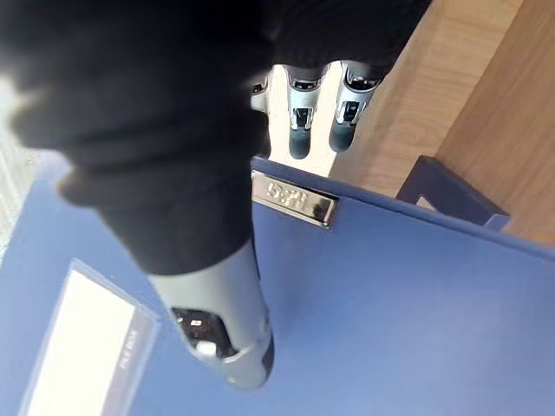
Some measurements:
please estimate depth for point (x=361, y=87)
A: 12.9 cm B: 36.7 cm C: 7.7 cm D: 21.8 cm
A
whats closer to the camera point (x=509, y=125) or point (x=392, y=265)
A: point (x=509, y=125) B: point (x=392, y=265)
B
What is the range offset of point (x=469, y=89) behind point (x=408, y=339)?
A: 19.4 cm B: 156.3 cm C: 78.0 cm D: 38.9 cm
D
